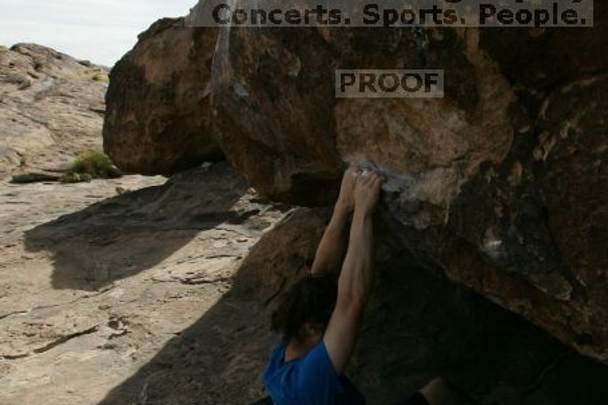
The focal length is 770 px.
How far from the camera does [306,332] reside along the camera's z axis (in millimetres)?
2603

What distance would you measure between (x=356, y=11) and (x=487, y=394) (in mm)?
1945

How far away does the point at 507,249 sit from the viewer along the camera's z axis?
2.15m

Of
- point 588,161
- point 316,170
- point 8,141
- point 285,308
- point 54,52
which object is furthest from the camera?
point 54,52

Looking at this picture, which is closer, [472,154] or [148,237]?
[472,154]

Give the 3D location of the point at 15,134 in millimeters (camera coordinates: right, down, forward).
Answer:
(-3879, -914, 10911)

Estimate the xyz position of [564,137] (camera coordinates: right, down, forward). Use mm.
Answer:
(670, -170, 1918)

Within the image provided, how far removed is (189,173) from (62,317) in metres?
2.81

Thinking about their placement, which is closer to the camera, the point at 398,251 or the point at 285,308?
the point at 285,308

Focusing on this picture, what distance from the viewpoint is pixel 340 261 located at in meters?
2.91

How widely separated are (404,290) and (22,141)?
818 cm

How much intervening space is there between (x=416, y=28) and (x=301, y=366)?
111 centimetres

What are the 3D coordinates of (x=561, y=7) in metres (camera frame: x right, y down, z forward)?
(0.63, -0.48, 1.82)

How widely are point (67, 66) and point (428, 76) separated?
1405 centimetres

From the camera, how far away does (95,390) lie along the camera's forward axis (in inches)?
159

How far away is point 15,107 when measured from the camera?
1190 centimetres

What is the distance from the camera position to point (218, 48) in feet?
11.2

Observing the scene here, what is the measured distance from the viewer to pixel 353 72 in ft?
8.12

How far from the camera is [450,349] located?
367cm

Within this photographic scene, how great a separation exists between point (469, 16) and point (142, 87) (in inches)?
220

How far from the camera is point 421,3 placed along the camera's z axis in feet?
7.04

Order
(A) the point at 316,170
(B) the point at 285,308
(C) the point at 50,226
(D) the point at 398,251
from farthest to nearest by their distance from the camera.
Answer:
(C) the point at 50,226
(D) the point at 398,251
(A) the point at 316,170
(B) the point at 285,308

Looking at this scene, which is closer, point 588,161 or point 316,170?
point 588,161
